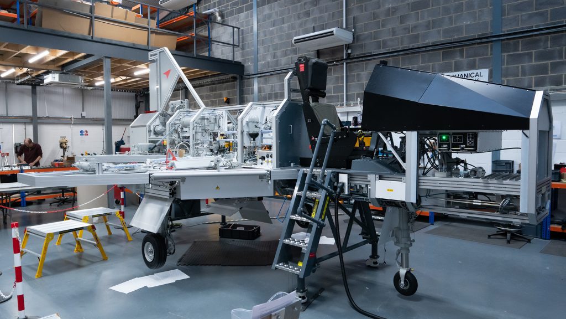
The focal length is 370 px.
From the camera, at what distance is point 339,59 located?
28.4 feet

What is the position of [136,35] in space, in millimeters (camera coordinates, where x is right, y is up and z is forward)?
(-3439, 2908, 8664)

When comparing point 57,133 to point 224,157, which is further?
point 57,133

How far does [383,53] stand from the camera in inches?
310

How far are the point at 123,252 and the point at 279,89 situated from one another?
6.20 m

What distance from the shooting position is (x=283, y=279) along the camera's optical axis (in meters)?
3.93

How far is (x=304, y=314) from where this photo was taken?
10.3ft

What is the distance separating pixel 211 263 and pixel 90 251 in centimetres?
185

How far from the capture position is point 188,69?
10664mm

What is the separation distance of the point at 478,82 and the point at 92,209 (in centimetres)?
531

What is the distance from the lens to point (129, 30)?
8469mm

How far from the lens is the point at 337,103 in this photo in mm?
8688

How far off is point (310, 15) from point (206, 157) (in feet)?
20.8

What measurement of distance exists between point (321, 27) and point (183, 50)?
5.64 meters

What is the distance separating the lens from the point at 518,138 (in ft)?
20.6

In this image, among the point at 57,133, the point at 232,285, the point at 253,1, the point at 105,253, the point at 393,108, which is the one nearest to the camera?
the point at 393,108

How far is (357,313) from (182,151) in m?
3.31

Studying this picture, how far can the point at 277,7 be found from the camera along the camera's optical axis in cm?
985

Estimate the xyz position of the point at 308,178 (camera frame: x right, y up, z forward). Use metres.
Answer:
(0.22, -0.17, 3.26)

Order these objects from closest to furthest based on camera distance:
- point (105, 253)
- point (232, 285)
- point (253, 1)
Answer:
1. point (232, 285)
2. point (105, 253)
3. point (253, 1)

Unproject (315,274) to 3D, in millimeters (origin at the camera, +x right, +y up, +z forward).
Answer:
(367, -1280, 4125)

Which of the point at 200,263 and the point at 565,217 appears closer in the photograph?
the point at 200,263

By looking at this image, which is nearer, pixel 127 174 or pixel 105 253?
pixel 127 174
